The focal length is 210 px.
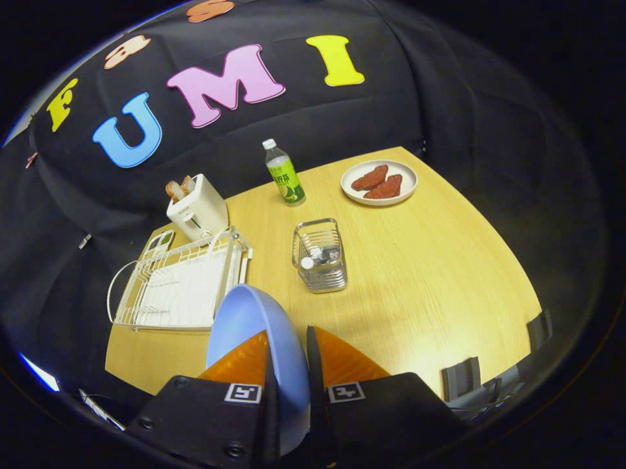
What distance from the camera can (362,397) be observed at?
0.180 ft

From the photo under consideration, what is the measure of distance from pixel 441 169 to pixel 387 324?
35.75 inches

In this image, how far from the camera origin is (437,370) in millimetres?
190

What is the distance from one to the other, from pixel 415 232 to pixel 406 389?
380 mm

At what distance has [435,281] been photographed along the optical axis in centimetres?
30.0

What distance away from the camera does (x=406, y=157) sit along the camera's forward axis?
1.979 feet

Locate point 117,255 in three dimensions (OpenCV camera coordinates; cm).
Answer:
(-105.4, 11.4, 79.0)

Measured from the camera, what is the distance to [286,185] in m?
0.517

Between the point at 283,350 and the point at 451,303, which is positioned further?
the point at 451,303

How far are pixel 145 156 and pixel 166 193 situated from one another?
0.698ft

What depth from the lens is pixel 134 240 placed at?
2.682ft

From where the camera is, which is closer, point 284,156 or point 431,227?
point 431,227

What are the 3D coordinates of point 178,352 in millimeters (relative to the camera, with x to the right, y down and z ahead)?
(-277, 285, 315)

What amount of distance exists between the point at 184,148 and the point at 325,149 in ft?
1.713

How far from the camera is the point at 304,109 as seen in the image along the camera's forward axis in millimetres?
620

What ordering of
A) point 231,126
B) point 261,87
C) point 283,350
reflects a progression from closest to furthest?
point 283,350 < point 261,87 < point 231,126

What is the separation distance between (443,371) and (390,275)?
206mm

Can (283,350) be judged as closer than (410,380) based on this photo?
No

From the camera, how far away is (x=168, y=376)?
0.870 ft

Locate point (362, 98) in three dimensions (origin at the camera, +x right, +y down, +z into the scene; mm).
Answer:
(197, -581, 620)

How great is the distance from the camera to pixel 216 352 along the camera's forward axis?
7.37 inches

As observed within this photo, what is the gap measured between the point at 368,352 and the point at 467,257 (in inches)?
9.76

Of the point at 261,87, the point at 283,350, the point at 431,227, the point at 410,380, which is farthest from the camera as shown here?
the point at 261,87
